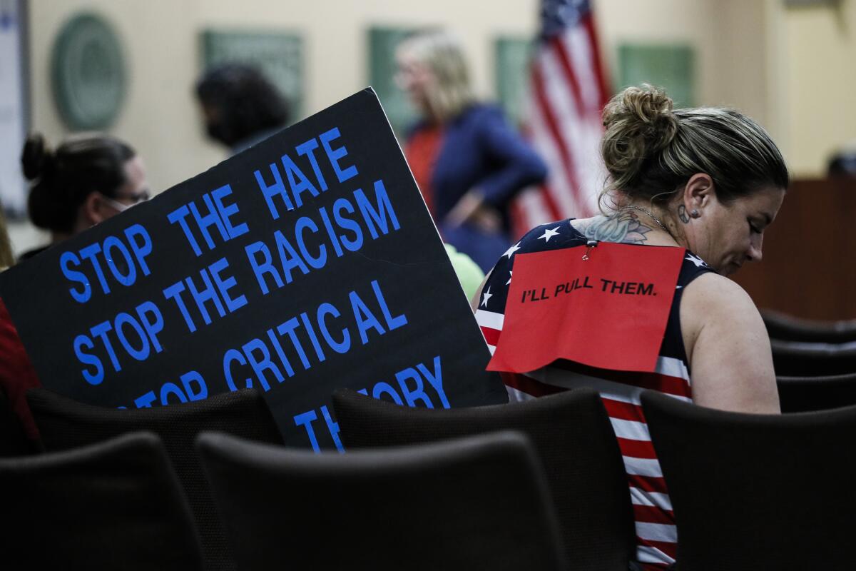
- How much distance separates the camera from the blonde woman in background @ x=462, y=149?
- 4728 millimetres
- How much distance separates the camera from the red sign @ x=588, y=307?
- 2465 millimetres
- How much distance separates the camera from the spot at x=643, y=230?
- 2540 millimetres
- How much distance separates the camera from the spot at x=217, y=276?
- 2557 millimetres
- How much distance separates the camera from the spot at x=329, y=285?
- 2541 millimetres
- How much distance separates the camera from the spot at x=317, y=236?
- 2550 millimetres
